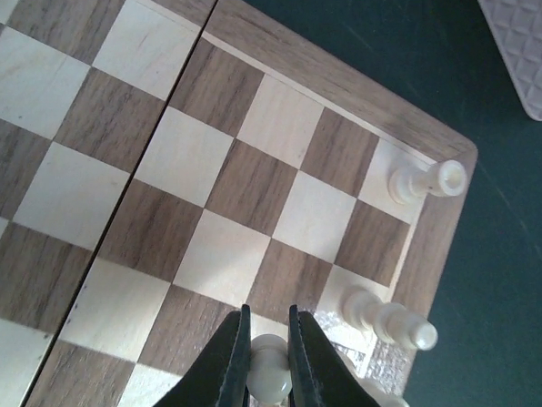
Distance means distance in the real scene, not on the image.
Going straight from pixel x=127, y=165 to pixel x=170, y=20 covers 59 mm.
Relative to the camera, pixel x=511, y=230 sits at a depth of 213 mm.
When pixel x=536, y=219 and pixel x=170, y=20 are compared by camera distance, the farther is pixel x=536, y=219.
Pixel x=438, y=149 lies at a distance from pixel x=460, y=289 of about 84 mm.
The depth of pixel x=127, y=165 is 131 mm.
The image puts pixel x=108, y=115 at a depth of 130 mm.
